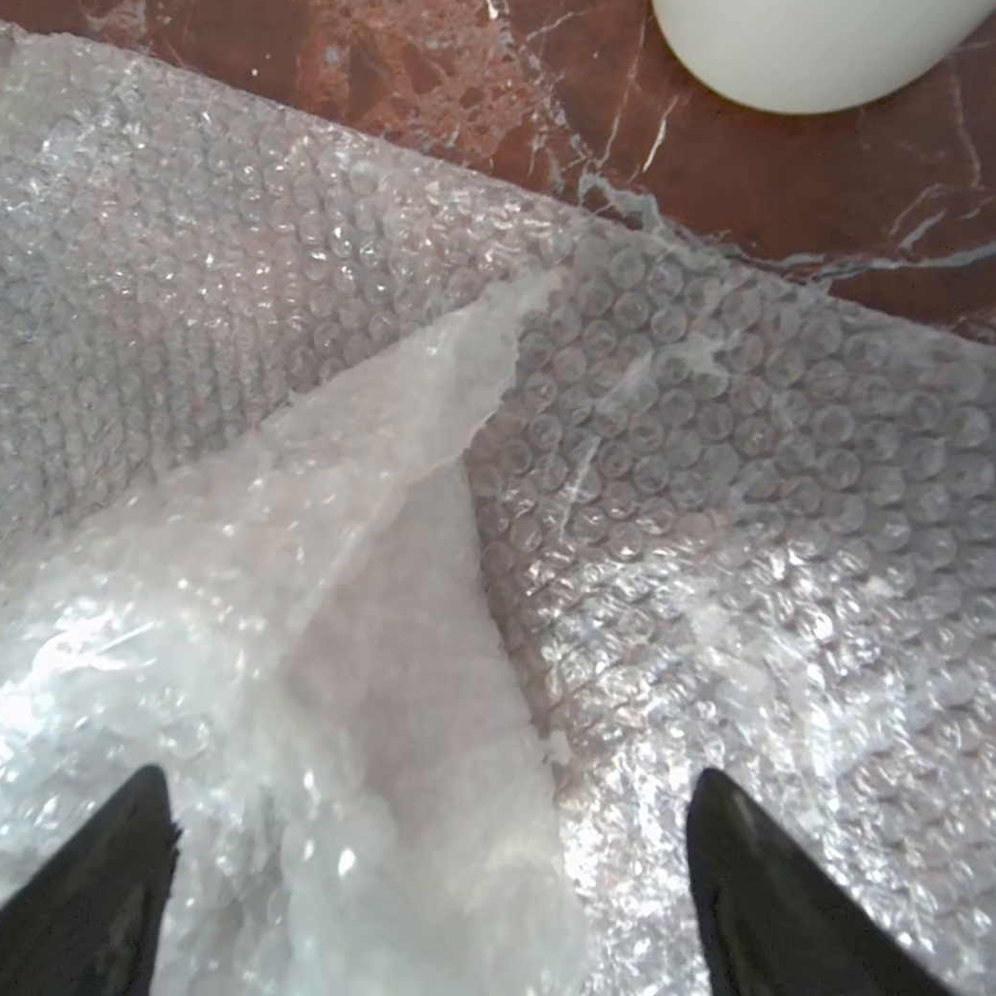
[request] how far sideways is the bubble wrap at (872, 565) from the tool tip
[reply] 11.6 centimetres right
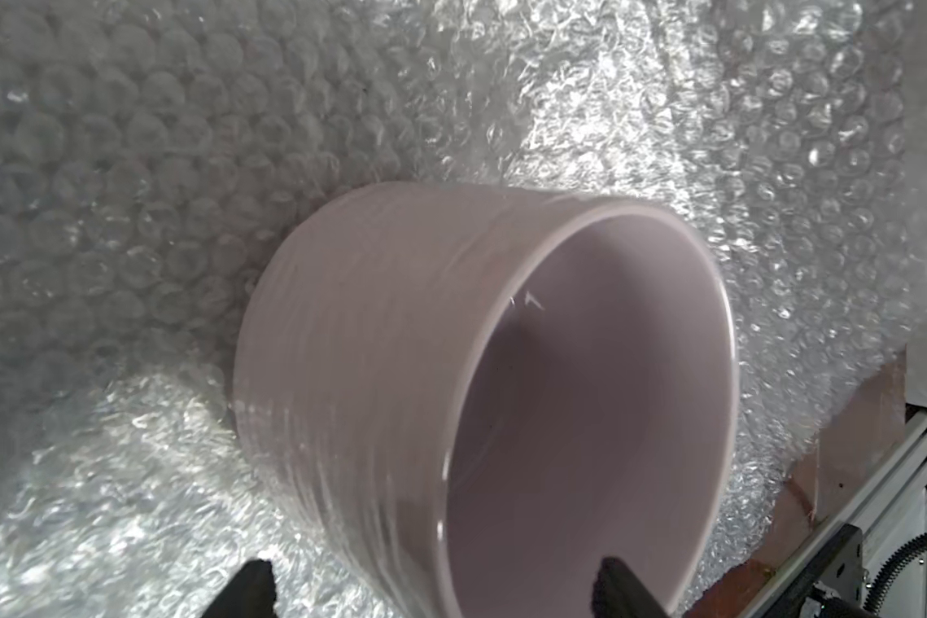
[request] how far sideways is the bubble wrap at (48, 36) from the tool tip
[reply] 8.4 centimetres left
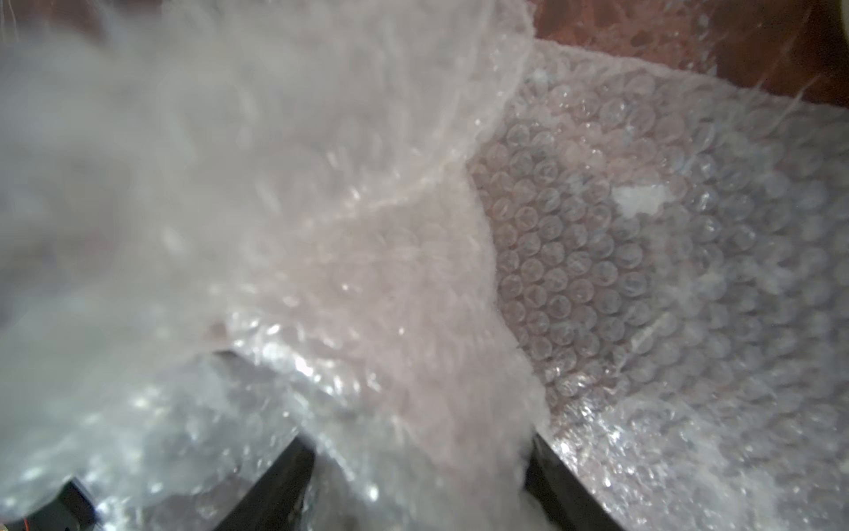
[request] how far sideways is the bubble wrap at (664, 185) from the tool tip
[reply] 9.8 centimetres right
